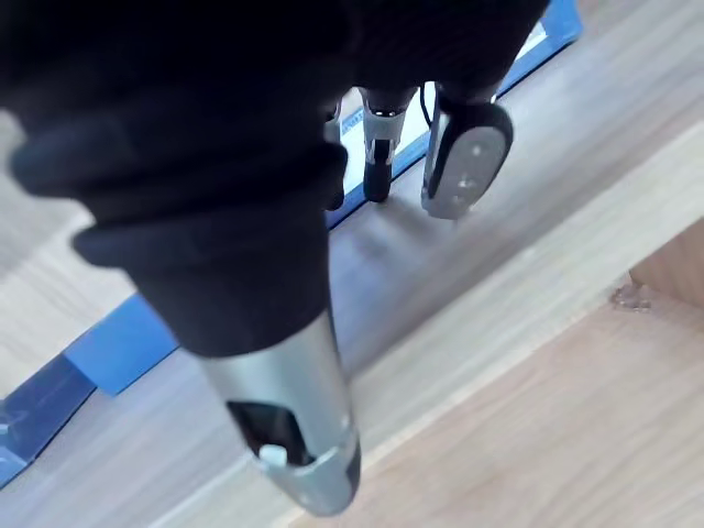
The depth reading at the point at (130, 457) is 14.1 cm.
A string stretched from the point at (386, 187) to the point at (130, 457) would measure 17.1 cm.
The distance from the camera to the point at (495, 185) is 12.1 cm.
